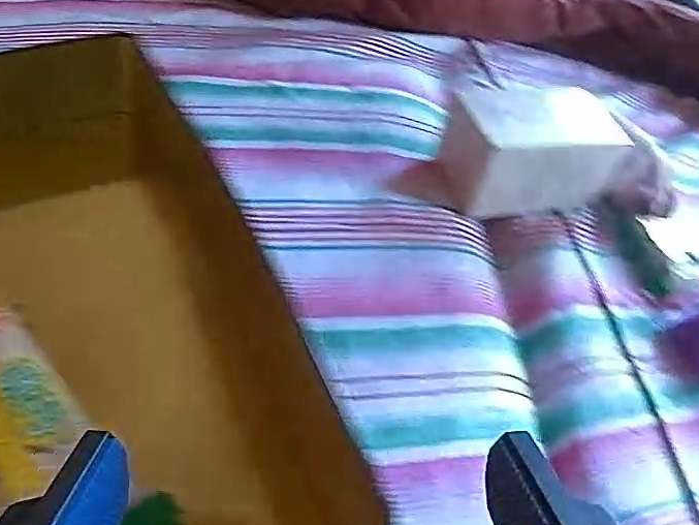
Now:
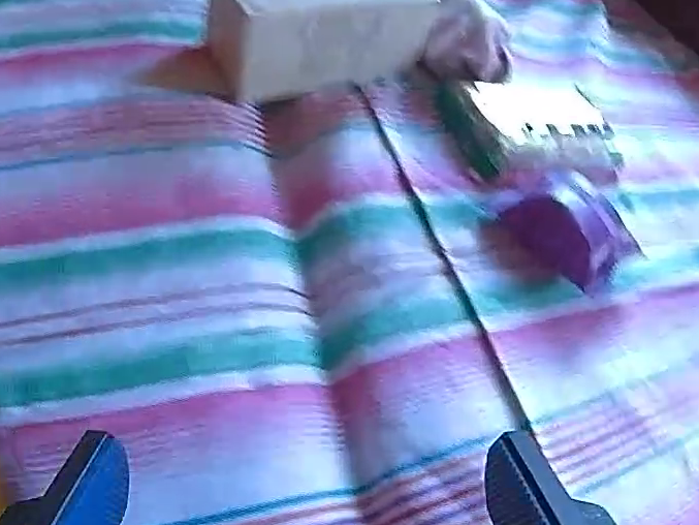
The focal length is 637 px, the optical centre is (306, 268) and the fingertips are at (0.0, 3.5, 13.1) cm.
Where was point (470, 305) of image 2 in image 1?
[651, 400]
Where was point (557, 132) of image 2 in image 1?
out of view
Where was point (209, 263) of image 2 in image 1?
[458, 350]
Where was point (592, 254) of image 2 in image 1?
out of view
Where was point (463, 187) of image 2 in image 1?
[640, 304]
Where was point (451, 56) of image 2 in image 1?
[631, 191]
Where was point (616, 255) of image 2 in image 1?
out of view
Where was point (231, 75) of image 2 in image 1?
[462, 192]
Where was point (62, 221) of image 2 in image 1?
[338, 302]
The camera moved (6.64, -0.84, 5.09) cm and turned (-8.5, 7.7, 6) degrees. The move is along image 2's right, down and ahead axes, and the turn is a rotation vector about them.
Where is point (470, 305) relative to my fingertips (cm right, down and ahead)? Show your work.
Match in image 1: (651, 400)
Lens distortion: too large to triangulate
Estimated depth ≈ 24.1 cm
Right of the camera = (x - centre x) * depth / focal length = (470 - 306) * 24.1 / 637 = 6.2 cm
Down from the camera = (y - centre y) * depth / focal length = (305 - 268) * 24.1 / 637 = 1.4 cm
Offset = (right, down, depth) - fingertips = (6.2, 1.4, 24.1) - (0.0, 3.5, 13.1) = (6.2, -2.1, 11.0) cm
Would the fingertips close on that exact spot? no
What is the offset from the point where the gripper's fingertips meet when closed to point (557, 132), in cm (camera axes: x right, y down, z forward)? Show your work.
Match in image 1: out of view, so can't triangulate
Estimated depth ≈ 30.3 cm
Right of the camera ≈ 12.8 cm
Down from the camera ≈ -6.9 cm
Offset = (right, down, depth) - fingertips = (12.8, -6.9, 30.3) - (0.0, 3.5, 13.1) = (12.8, -10.4, 17.2) cm
Would the fingertips close on that exact spot? no
